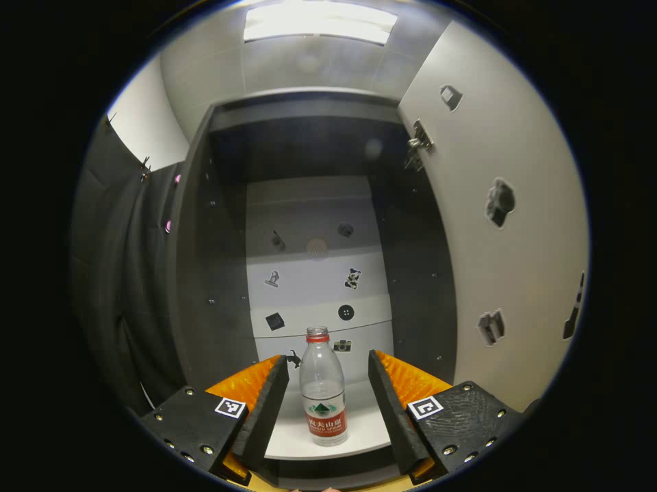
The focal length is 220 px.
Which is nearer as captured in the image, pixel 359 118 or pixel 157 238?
pixel 359 118

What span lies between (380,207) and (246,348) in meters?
0.489

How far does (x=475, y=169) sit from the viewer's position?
0.680 feet

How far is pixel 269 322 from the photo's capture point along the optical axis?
481 mm

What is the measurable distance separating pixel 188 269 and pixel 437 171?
1.239ft

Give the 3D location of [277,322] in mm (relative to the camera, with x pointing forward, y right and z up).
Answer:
(484, -123, -208)

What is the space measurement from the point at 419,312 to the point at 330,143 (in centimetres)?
42.3

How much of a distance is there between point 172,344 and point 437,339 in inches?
32.15

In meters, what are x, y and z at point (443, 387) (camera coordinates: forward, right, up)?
(0.081, 0.063, -0.087)

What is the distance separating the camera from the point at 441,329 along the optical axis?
11.73 inches

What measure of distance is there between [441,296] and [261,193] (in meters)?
0.511

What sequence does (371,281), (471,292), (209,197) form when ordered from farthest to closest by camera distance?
1. (371,281)
2. (209,197)
3. (471,292)

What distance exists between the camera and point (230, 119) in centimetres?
28.8

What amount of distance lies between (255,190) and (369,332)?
1.714ft

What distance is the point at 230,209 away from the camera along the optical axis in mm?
422

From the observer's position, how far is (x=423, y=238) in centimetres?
35.4

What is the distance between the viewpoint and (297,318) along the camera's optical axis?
494 millimetres

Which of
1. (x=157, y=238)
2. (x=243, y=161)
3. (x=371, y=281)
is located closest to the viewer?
(x=243, y=161)

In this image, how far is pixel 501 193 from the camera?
0.175 metres

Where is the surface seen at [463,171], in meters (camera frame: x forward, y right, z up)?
(0.229, 0.176, 0.111)

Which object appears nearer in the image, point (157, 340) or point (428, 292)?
point (428, 292)

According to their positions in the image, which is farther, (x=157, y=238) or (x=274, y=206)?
(x=157, y=238)

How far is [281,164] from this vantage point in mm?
478
